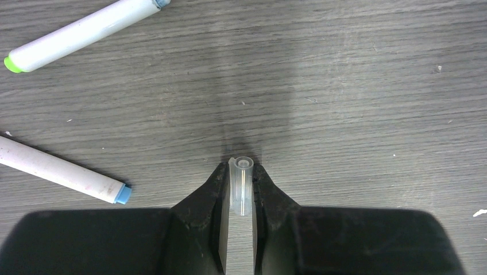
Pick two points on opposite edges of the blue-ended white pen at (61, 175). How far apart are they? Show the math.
True span ≈ 1.3 cm
Edges: (58, 184), (66, 161)
Span in pixels = √((66 − 58)² + (184 − 161)²) = 24 px
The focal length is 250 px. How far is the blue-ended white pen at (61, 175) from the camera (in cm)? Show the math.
Distance from the camera = focal length × true span / span in pixels = 250 × 1.3 / 24 = 13.5 cm
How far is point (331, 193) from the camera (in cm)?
16.4
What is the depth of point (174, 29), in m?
0.107
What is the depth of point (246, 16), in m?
0.104
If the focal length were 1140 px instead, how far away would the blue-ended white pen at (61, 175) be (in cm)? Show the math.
Distance from the camera = focal length × true span / span in pixels = 1140 × 1.3 / 24 = 61.8 cm
